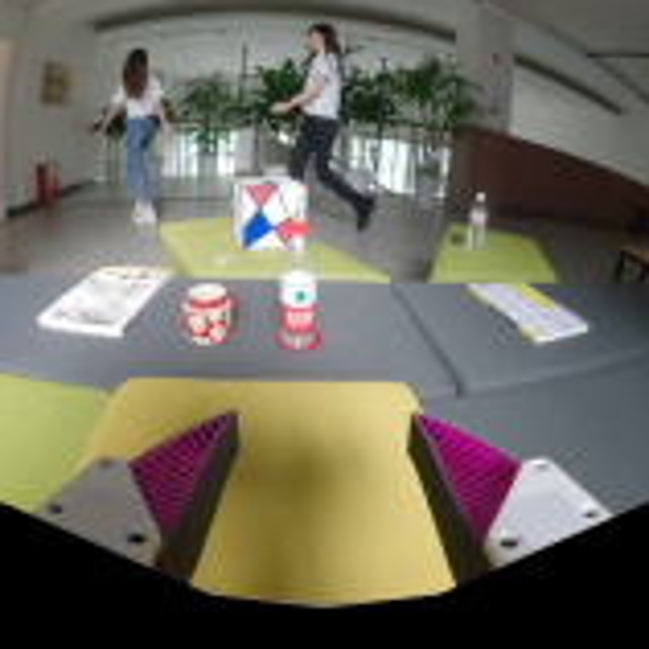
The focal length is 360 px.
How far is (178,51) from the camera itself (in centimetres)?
539.2

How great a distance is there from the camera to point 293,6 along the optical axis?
3.846 meters

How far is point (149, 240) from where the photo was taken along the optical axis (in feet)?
7.996

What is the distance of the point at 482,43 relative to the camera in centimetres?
313.1

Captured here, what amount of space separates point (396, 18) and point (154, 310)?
5974 mm

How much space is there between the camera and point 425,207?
4193 millimetres

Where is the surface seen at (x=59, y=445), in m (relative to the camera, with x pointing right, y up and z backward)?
(-0.363, -0.182, -0.371)

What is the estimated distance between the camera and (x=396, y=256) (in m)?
2.474

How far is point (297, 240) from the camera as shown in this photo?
0.573 meters

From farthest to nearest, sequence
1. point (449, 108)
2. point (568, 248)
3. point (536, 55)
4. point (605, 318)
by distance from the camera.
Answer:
point (536, 55) > point (449, 108) > point (568, 248) > point (605, 318)

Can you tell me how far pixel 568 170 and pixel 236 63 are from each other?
6922mm

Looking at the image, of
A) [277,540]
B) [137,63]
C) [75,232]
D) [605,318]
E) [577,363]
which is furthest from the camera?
[75,232]

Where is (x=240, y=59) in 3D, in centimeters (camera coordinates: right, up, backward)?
(-185.0, 562.5, -602.1)

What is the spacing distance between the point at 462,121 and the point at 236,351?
4.605 metres

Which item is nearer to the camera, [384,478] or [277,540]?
[277,540]

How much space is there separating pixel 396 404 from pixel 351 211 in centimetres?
350.6

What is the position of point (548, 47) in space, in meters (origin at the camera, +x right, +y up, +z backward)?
(3.659, 4.281, -3.506)

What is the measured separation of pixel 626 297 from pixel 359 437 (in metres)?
1.293

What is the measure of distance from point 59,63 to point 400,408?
6.030 meters

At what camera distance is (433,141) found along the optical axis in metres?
4.058

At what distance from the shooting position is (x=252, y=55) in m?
5.825

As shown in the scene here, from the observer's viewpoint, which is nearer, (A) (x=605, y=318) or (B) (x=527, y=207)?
(A) (x=605, y=318)

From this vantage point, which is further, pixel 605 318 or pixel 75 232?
pixel 75 232
